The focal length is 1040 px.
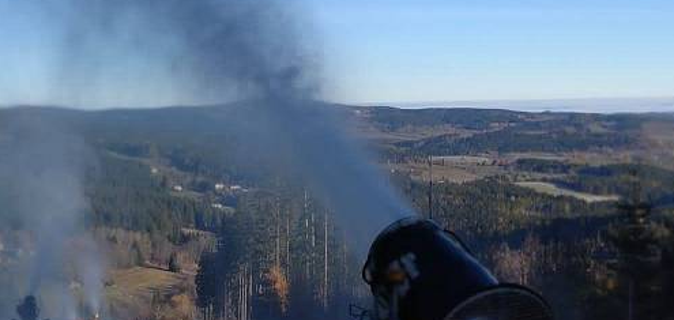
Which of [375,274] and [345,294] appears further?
[345,294]

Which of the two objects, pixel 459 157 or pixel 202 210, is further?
pixel 202 210

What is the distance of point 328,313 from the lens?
2713 centimetres

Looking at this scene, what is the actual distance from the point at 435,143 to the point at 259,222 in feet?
29.9

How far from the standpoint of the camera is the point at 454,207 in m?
22.4

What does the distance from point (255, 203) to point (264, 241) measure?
1259mm

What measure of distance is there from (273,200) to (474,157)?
33.0 feet

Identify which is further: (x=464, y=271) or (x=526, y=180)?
(x=526, y=180)

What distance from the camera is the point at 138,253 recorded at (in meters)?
35.4

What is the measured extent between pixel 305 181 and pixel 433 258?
45.1ft

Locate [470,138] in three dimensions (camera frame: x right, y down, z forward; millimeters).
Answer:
(2940, -481, 22893)

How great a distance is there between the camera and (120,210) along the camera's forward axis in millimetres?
35108

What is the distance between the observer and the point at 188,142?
3007 cm

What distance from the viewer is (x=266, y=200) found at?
102ft

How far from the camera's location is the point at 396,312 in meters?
9.11

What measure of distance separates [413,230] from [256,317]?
21.2 m

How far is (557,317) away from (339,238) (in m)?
6.40

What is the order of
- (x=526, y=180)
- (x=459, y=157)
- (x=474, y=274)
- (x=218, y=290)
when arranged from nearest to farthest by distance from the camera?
(x=474, y=274) < (x=526, y=180) < (x=459, y=157) < (x=218, y=290)

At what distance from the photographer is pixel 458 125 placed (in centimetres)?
2453

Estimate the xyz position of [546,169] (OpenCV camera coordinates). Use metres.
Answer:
(3.65, 0.16, 18.10)

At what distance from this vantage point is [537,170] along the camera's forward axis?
1838 centimetres

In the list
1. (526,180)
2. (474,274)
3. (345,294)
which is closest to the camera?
(474,274)

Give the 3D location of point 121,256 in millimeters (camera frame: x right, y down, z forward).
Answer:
(-7370, 3311, 35514)
